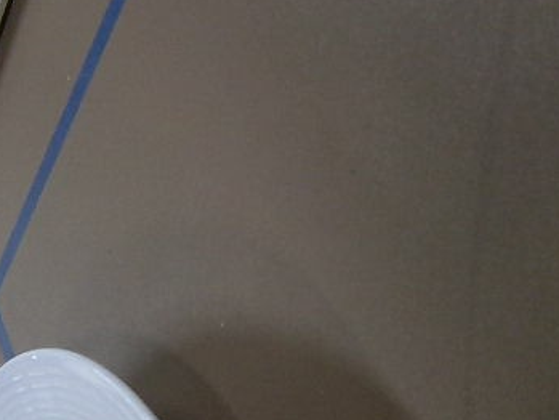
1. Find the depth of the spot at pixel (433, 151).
18.1cm
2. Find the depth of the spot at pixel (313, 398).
20.6cm
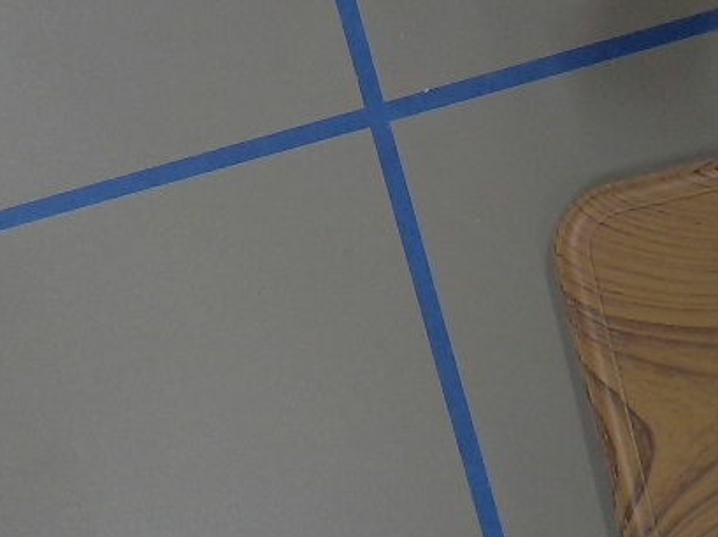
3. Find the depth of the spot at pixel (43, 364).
42.2cm
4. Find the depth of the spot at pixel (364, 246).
40.6cm
